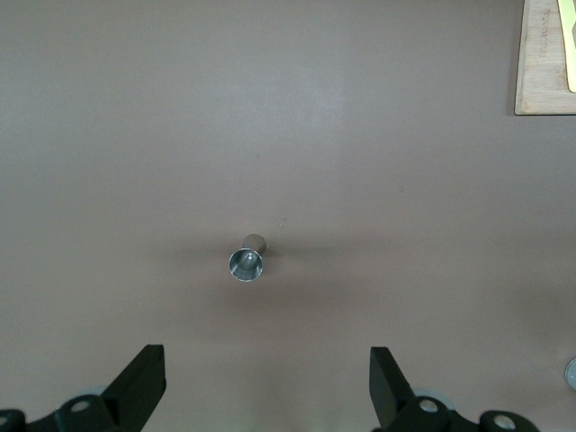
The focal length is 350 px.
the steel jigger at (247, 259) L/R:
Left.
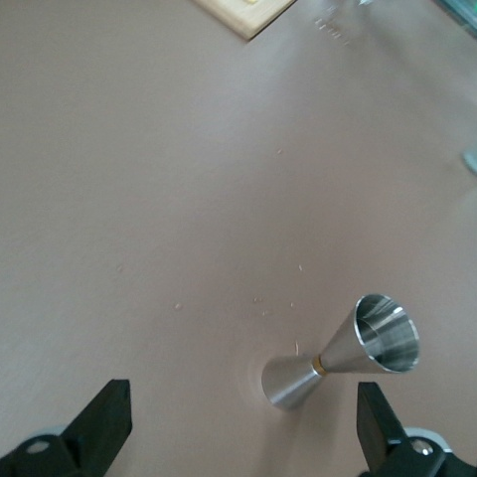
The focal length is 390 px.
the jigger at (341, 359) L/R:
Right.
